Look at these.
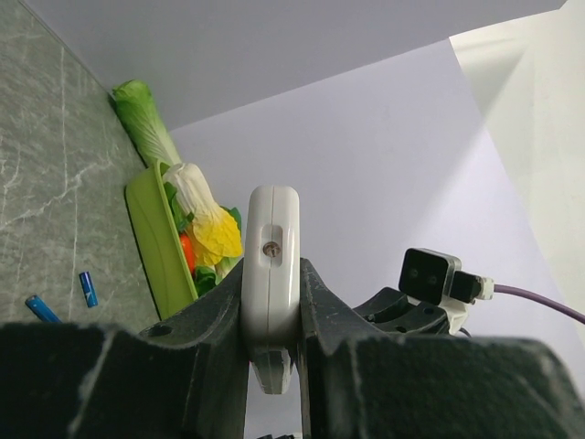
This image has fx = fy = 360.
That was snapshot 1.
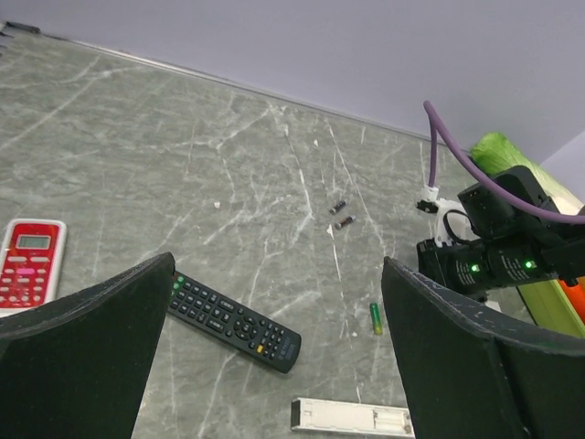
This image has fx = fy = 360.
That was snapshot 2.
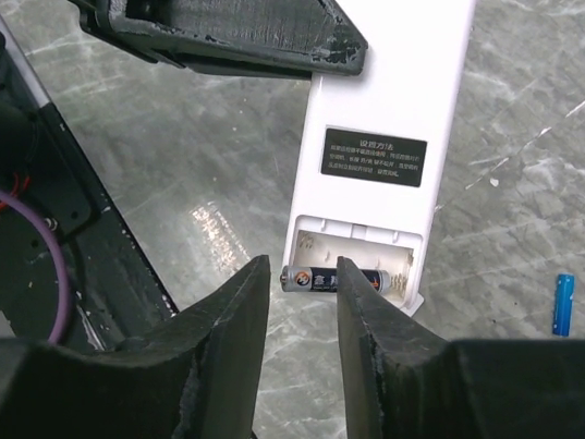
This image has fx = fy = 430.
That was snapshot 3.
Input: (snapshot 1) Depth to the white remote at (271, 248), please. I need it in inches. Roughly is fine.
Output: 4
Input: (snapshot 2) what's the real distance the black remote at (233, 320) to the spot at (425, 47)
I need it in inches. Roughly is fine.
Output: 23
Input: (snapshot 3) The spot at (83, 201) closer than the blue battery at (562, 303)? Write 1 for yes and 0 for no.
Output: 0
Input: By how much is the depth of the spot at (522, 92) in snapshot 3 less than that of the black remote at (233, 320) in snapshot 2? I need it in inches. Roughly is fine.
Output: 3
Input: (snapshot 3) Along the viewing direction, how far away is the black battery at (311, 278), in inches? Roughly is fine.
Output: 6
